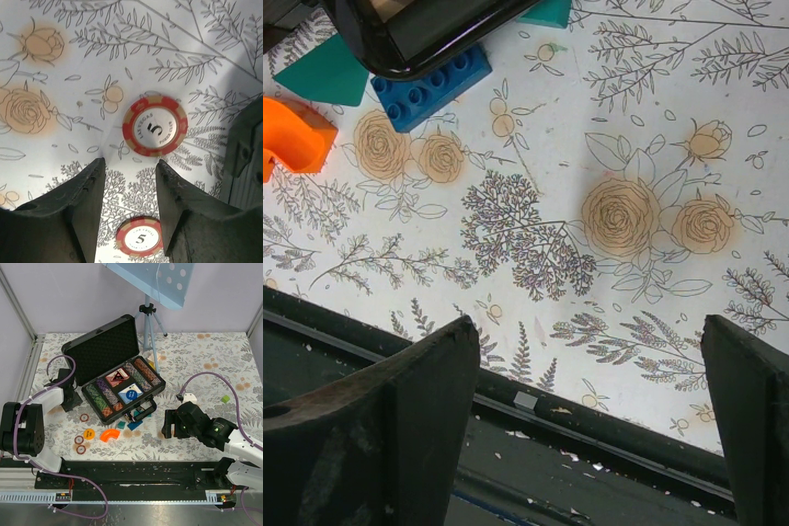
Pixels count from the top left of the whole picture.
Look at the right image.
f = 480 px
<question>What's the fingertip-to-target distance if the target is the black base rail seen at 289,361? Reply in plain English.</question>
<answer>About 28.4 cm from the black base rail seen at 289,361.</answer>
